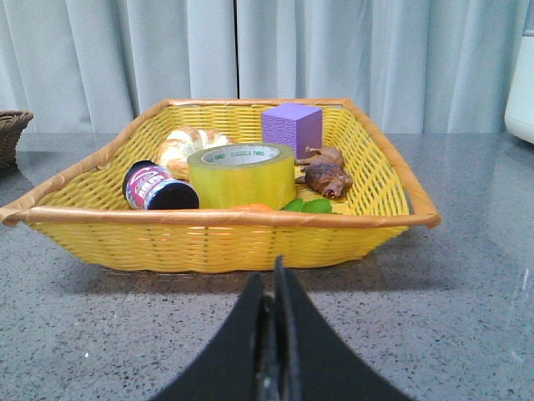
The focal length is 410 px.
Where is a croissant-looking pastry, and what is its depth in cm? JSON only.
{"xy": [185, 145], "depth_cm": 49.6}
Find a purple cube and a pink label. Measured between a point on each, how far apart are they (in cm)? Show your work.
Purple cube: at (293, 128), depth ≈ 51.5 cm
Pink label: at (158, 188), depth ≈ 34.6 cm
Offset across the image ≈ 14.6 cm
Depth offset = 51.5 − 34.6 = 16.9 cm
Total distance = √(offset across the image² + depth offset²) = √(14.6² + 16.9²) = 22.3 cm
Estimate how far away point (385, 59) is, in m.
0.703
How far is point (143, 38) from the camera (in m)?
0.722
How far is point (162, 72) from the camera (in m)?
0.750
